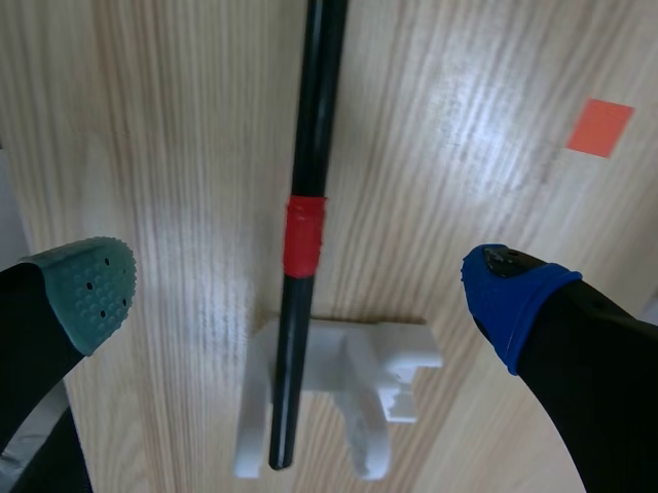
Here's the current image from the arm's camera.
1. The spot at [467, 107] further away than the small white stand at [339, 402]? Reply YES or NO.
NO.
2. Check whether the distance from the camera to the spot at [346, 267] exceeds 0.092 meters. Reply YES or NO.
YES.
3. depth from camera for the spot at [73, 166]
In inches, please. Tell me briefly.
The spot at [73, 166] is at a depth of 5 inches.
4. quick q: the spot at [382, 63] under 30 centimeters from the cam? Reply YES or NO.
YES.
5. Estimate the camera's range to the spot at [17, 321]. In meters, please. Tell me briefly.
The spot at [17, 321] lies at roughly 0.07 meters from the camera.
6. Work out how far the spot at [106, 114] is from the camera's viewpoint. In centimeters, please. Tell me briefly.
From the lens, the spot at [106, 114] is about 13 centimeters away.
